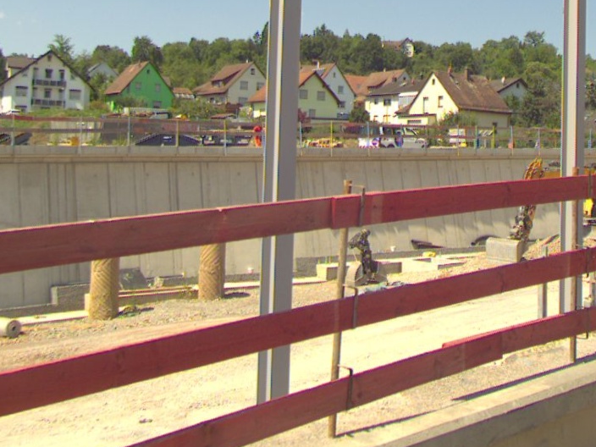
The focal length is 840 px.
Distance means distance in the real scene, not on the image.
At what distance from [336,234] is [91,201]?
11.1 meters

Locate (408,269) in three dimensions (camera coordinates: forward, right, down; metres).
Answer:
(35.07, 4.56, 1.80)

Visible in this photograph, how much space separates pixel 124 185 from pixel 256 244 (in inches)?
236

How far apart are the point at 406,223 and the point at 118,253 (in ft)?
47.6

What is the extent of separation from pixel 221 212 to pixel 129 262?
4.34 meters

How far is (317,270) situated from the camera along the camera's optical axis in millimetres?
34907

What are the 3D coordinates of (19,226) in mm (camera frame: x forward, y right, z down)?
(28428, -9209, 46)

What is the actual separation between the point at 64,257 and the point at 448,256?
1666cm

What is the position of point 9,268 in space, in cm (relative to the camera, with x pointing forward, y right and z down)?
(2800, -936, 137)

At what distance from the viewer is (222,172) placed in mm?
33569

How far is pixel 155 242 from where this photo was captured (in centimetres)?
3163

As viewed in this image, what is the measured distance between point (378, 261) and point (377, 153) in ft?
22.9

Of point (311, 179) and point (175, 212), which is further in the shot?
point (311, 179)

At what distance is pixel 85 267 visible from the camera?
2982cm

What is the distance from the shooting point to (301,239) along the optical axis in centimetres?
3541

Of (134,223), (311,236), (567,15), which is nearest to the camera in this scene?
(567,15)

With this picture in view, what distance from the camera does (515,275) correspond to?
29.9 m

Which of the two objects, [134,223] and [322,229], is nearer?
[134,223]

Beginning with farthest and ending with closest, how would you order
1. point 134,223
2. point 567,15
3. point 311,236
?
point 311,236, point 134,223, point 567,15

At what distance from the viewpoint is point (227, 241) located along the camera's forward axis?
3343cm

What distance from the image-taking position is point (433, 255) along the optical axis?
37.9 m

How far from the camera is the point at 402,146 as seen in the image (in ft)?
129

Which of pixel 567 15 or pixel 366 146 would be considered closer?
pixel 567 15
